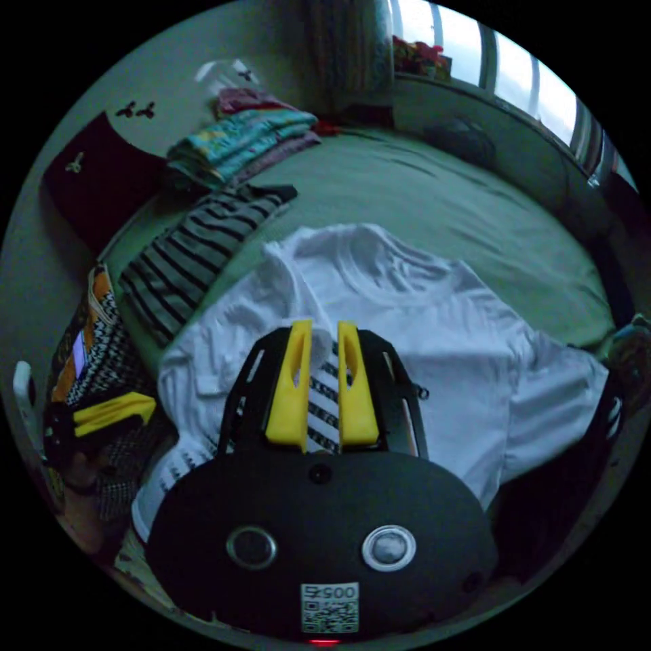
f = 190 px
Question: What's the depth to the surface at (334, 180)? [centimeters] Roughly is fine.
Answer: 39

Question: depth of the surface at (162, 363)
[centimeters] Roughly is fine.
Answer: 24

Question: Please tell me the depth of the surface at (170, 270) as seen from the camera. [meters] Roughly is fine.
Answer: 0.28

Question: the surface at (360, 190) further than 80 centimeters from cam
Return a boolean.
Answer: false

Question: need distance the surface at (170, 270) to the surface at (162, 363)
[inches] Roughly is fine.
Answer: 7

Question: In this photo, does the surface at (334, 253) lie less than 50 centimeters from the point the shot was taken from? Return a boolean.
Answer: true

